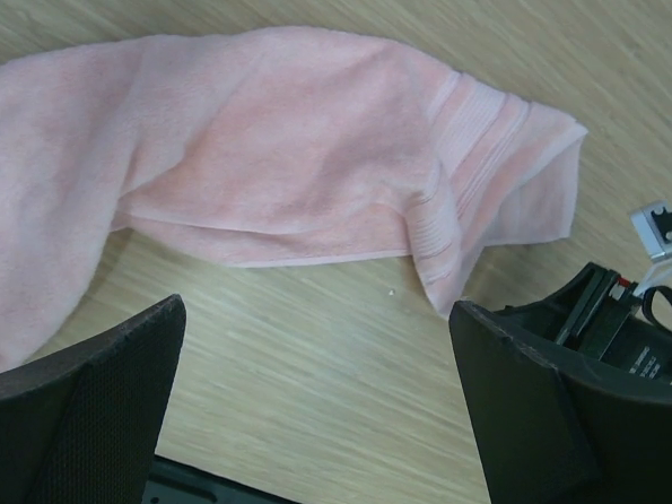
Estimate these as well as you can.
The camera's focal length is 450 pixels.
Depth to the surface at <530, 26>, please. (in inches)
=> ~15 inches
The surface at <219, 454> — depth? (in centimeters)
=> ~38 centimeters
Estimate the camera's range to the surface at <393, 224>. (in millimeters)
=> ~388 millimeters
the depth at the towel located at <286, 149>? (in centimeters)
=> ~35 centimeters
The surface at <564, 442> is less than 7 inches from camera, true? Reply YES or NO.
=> YES
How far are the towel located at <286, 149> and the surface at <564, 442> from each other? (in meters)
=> ~0.31 meters
